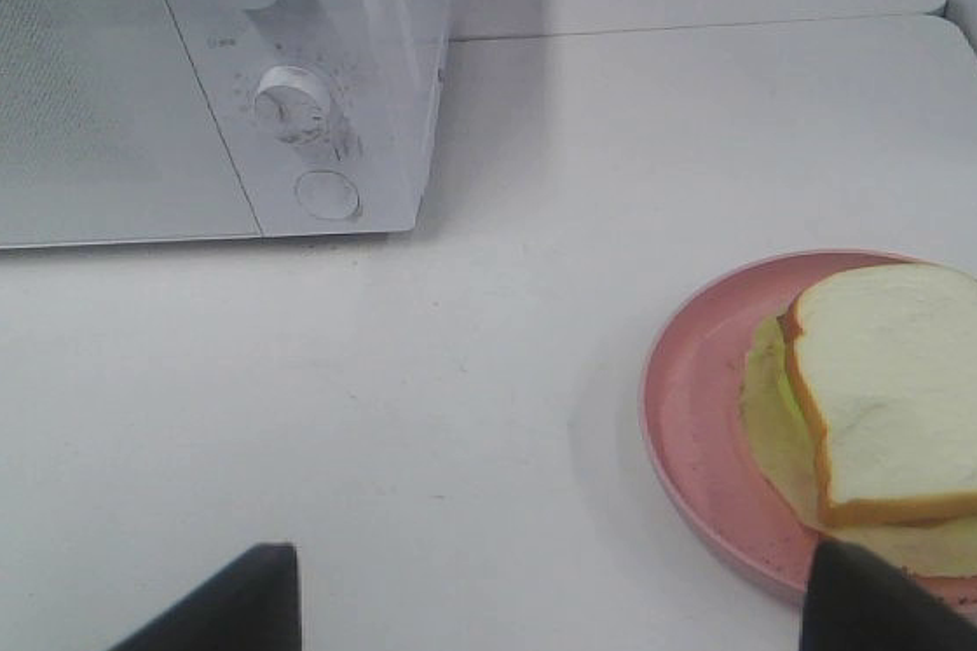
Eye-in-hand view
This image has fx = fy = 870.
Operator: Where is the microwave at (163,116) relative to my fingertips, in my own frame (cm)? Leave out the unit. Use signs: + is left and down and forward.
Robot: +19.6, -3.6, +38.3
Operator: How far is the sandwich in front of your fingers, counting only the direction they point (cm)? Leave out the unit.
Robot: 23.0
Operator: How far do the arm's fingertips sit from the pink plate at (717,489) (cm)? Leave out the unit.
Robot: 29.6
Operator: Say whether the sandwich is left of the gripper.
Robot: no
